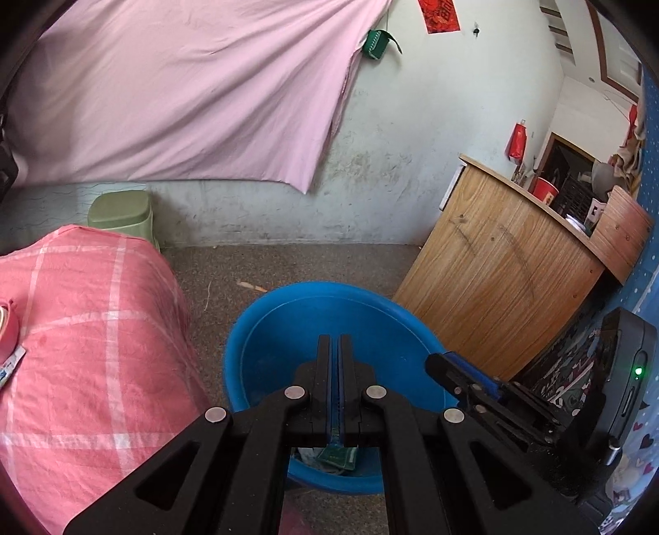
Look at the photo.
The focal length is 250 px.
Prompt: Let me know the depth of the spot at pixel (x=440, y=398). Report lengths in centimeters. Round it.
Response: 26 centimeters

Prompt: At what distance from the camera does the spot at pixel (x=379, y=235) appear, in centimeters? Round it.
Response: 162 centimeters

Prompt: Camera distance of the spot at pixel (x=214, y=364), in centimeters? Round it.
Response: 69 centimeters

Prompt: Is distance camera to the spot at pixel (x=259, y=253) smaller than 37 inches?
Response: No

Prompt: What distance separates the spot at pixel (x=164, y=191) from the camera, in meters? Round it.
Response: 0.79 meters

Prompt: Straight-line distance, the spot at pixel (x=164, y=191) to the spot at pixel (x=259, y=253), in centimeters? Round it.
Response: 54 centimeters

